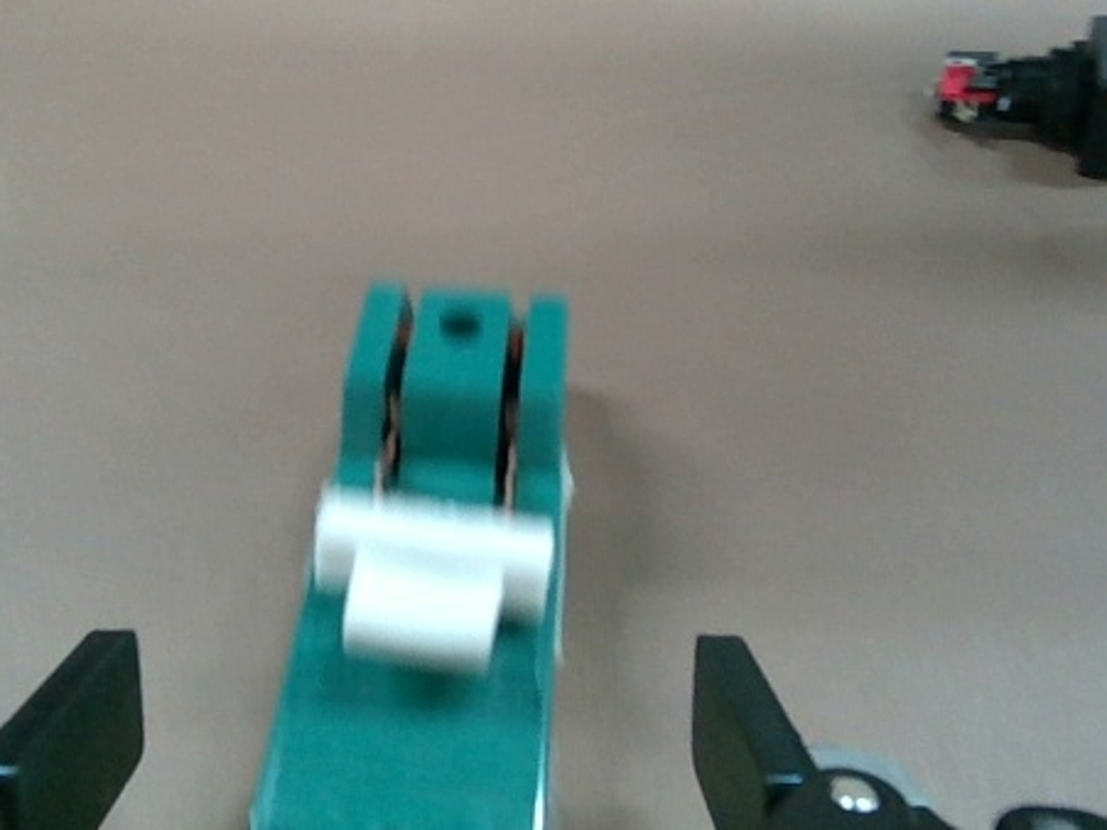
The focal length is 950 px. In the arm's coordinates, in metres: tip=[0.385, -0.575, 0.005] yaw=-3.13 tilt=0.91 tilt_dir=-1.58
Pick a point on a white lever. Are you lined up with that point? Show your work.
White lever: pixel (433, 573)
Spot straight below the gripper: (416, 689)
Gap right in the image: about 0.004 m
Gap up in the image: about 0.006 m
Image right, in the arm's axes = (cos(yaw), sin(yaw)) = (cos(-3.13), sin(-3.13)) = (-1.000, -0.012)
Image up, in the arm's axes = (-sin(yaw), cos(yaw)) = (0.012, -1.000)
Move = gap right * image right + gap up * image up = 0.004 * (-1.000, -0.012) + 0.006 * (0.012, -1.000) = (-0.004, -0.006) m
Goal = tip + move = (0.385, -0.575) + (-0.004, -0.006) = (0.381, -0.581) m
Distance to move = sqrt((-0.004)^2 + (-0.006)^2) = 0.007 m
Lined up (within 0.02 m)? 0.007 < 0.02, so yes
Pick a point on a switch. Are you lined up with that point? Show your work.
Switch: pixel (423, 747)
Spot straight below the gripper: (416, 689)
Gap right in the image: about 0.003 m
Gap up in the image: about -0.016 m
Image right, in the arm's axes = (cos(yaw), sin(yaw)) = (cos(-3.13), sin(-3.13)) = (-1.000, -0.012)
Image up, in the arm's axes = (-sin(yaw), cos(yaw)) = (0.012, -1.000)
Move = gap right * image right + gap up * image up = 0.003 * (-1.000, -0.012) + (-0.016) * (0.012, -1.000) = (-0.003, 0.016) m
Goal = tip + move = (0.385, -0.575) + (-0.003, 0.016) = (0.382, -0.559) m
Distance to move = sqrt((-0.003)^2 + 0.016^2) = 0.016 m
Lined up (within 0.02 m)? 0.016 < 0.02, so yes
